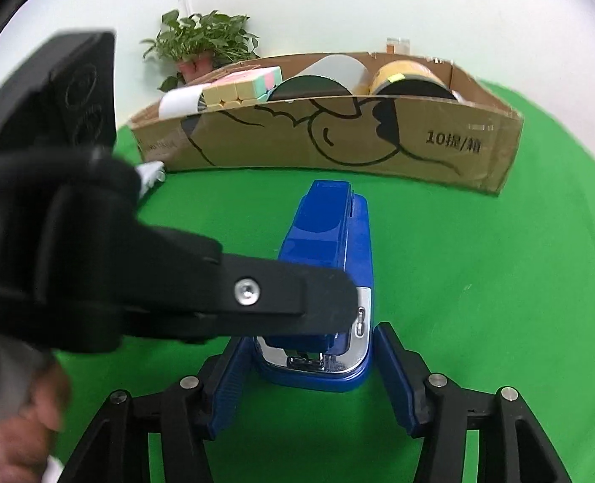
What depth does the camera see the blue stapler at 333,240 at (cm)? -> 10.8
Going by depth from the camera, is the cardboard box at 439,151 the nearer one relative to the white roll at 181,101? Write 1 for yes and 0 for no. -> 1
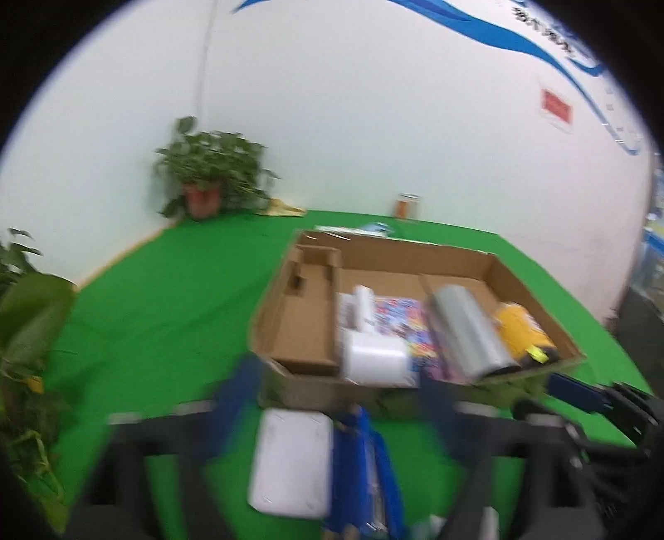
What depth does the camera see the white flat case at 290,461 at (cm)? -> 19.4
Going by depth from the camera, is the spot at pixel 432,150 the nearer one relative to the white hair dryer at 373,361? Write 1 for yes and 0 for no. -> 0
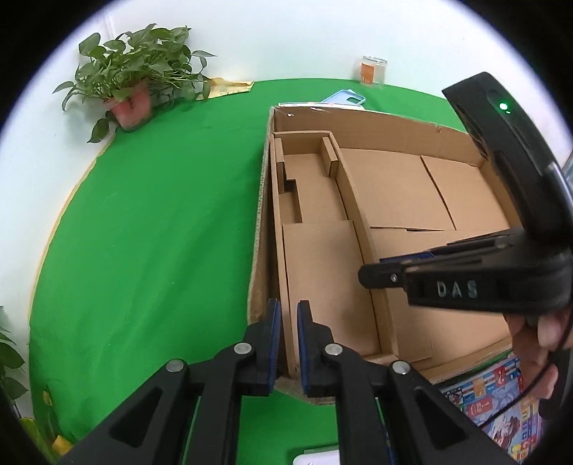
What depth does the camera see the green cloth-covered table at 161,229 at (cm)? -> 29.8
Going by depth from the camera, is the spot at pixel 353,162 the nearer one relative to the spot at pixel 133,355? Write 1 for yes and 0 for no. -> 0
